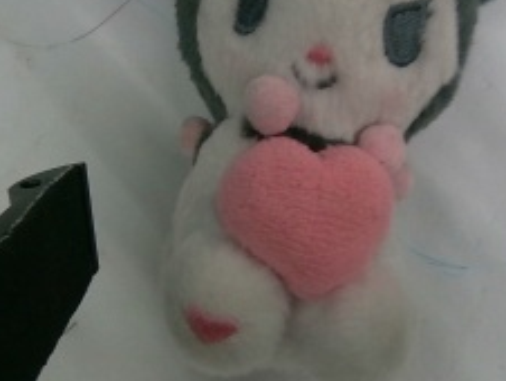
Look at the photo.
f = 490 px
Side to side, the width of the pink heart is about 2.6 cm.
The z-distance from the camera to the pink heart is 7.7 cm.
